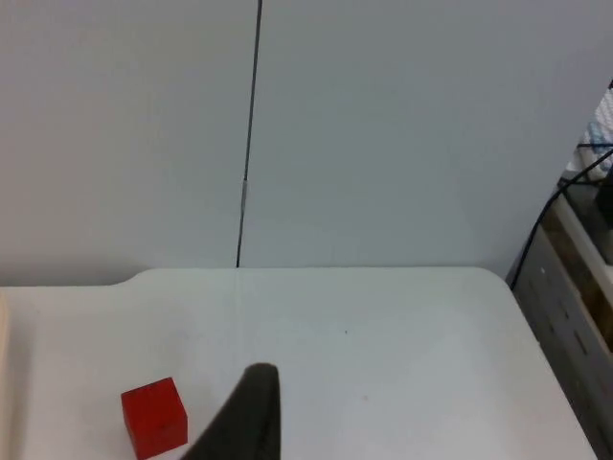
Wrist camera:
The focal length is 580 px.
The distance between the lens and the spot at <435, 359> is 27.2 inches.
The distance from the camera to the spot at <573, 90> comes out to 25.1 inches.
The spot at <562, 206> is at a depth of 37.4 inches.
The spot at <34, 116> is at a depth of 22.5 inches.
